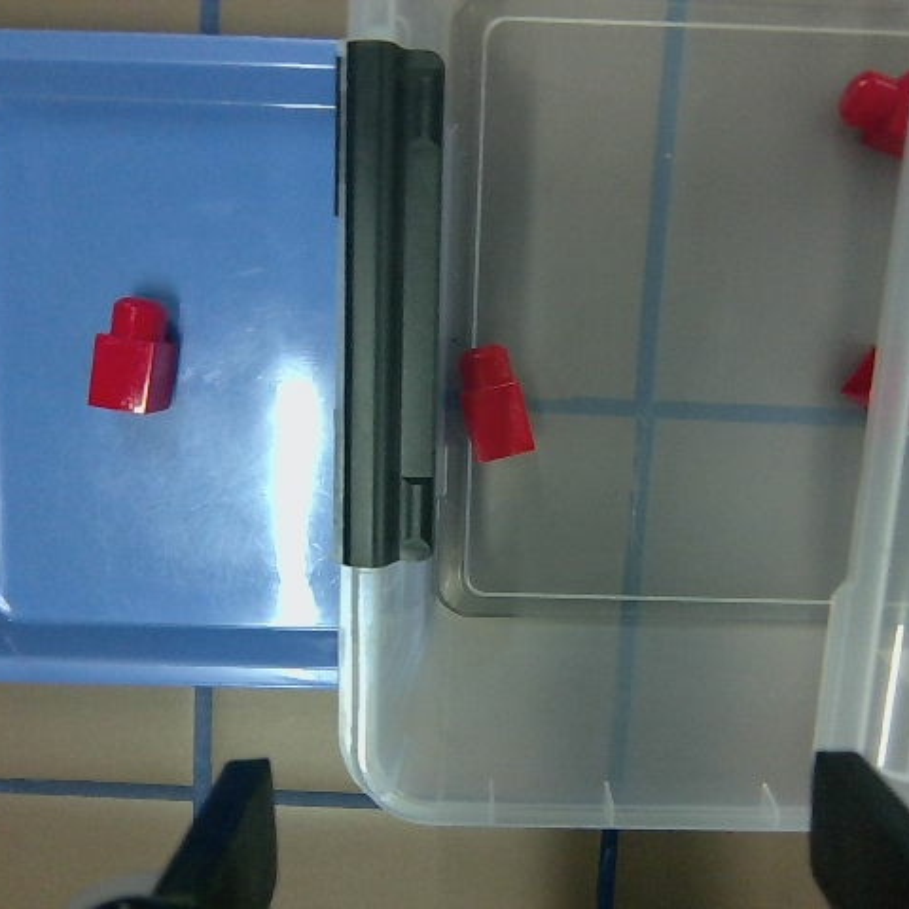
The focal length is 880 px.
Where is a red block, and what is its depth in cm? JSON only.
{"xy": [133, 370], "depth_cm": 43.9}
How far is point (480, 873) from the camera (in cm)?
51.3
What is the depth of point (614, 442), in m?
0.474
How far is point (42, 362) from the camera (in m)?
0.468
